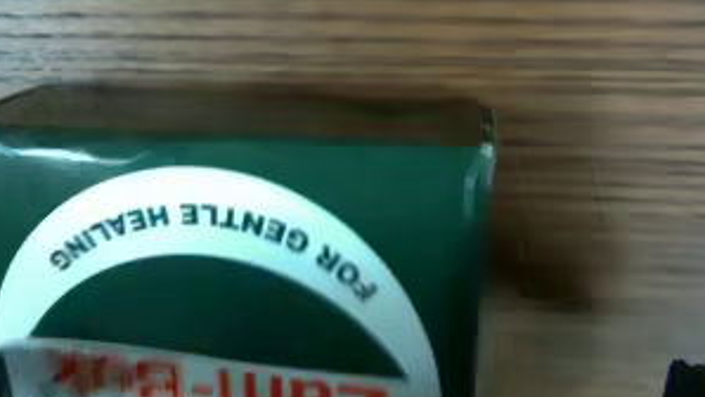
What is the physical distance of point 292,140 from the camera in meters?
0.084

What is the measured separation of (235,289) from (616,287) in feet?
0.186

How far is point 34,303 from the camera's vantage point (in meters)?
0.092

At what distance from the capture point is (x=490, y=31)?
102 millimetres

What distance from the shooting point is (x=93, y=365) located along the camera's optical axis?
9.4 cm

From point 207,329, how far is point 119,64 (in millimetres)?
43

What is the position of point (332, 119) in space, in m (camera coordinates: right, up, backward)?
(-0.003, 0.010, -0.095)

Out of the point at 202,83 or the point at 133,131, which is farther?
the point at 202,83

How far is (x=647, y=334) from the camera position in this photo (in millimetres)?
114

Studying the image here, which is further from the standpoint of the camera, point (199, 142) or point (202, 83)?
point (202, 83)

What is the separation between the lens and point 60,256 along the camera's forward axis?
90 millimetres

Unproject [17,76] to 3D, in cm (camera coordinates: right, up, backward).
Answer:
(-4.9, 1.8, -11.1)

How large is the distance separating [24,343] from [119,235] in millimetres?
19

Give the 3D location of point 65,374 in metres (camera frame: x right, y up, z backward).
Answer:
(-0.035, -0.021, -0.095)

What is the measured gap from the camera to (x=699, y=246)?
0.109 m

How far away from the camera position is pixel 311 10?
104mm

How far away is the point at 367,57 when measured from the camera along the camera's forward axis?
4.14 inches

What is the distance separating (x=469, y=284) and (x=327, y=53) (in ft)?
0.127

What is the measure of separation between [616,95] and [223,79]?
2.15 inches
